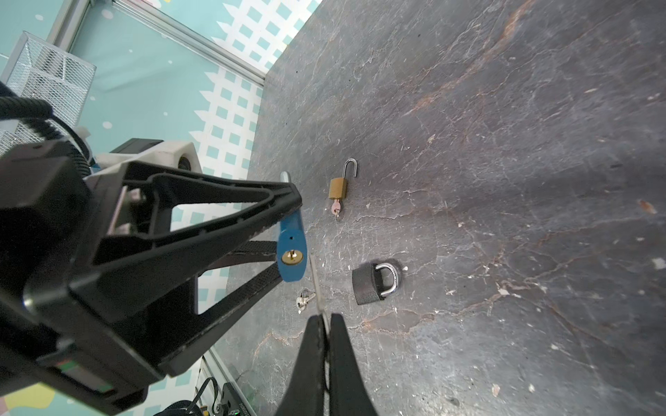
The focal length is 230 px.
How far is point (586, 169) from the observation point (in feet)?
0.433

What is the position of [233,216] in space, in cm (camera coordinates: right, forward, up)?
(-3.9, 9.7, -0.7)

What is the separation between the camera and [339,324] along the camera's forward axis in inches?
3.33

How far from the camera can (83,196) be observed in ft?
0.284

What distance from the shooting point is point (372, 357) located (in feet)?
0.698

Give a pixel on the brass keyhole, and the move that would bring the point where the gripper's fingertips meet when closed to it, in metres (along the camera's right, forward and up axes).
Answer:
(292,257), offset (-0.017, 0.023, 0.023)

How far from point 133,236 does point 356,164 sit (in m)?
0.239

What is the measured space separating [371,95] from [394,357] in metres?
0.267

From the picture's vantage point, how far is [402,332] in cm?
19.6

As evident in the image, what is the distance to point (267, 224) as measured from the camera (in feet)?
0.340

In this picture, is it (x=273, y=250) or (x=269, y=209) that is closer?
(x=269, y=209)

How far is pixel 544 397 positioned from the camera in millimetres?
126

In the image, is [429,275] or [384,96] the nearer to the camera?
[429,275]

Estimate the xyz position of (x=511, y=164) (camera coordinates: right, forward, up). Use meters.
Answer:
(0.127, 0.161, 0.022)

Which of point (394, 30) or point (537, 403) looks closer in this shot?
point (537, 403)

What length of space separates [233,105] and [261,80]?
124 millimetres

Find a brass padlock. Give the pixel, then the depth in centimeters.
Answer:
(338,188), 29.1 centimeters

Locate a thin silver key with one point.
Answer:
(319, 299)

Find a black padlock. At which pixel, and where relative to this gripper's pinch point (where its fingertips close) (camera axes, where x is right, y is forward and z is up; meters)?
(371, 282), offset (0.042, 0.122, -0.022)

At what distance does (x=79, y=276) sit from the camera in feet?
0.209

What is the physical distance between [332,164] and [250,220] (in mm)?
242
